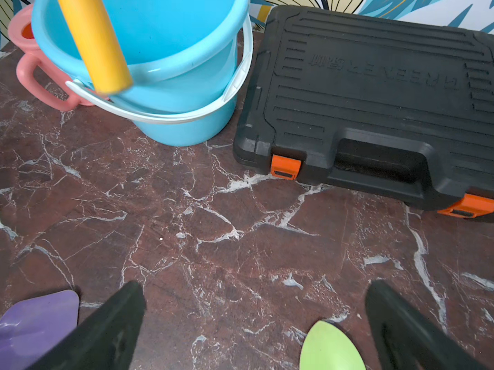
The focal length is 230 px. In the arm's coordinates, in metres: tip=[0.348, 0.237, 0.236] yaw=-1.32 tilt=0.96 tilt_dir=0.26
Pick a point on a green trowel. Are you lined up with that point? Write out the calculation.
Green trowel: pixel (330, 347)
Going straight down, the gripper lands at: (256, 294)
Error right in the picture ≈ 0.085 m
Error up in the picture ≈ -0.049 m
Picture right, in the arm's axes = (cos(yaw), sin(yaw)) = (cos(-1.32), sin(-1.32)) = (0.248, -0.969)
Picture up, in the arm's axes = (-sin(yaw), cos(yaw)) = (0.969, 0.248)
Move = error right × picture right + error up × picture up = 0.085 × (0.248, -0.969) + (-0.049) × (0.969, 0.248) = (-0.026, -0.095) m
Goal = tip + move = (0.348, 0.237) + (-0.026, -0.095) = (0.322, 0.142) m
Length of the move = √((-0.026)² + (-0.095)²) = 0.098 m
Lined up (within 0.02 m)? 0.098 ≥ 0.02, so no
